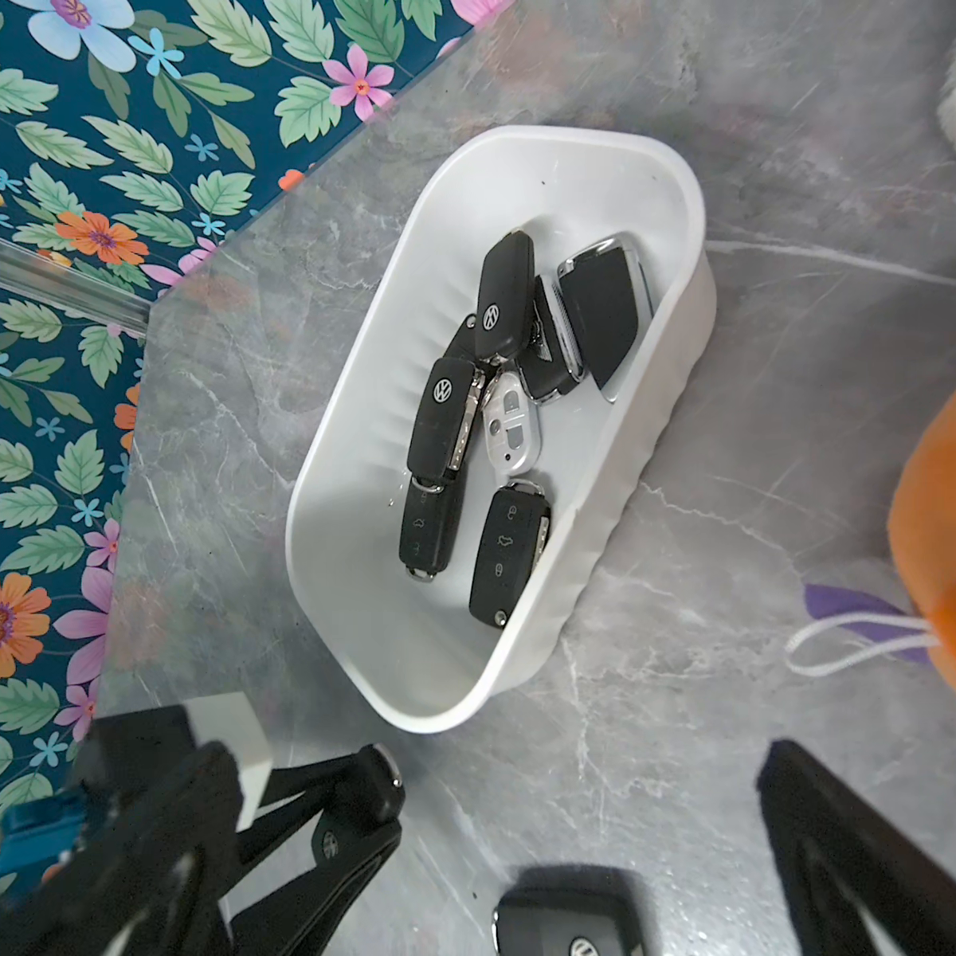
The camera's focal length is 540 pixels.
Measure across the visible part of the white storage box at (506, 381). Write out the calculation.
Real span ~ 24.4 cm
Edge pixels: (356, 685), (629, 135)
Span in pixels = sqrt((629 - 356)**2 + (685 - 135)**2) = 614 px
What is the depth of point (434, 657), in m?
0.27
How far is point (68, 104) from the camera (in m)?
0.47
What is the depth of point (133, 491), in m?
0.61
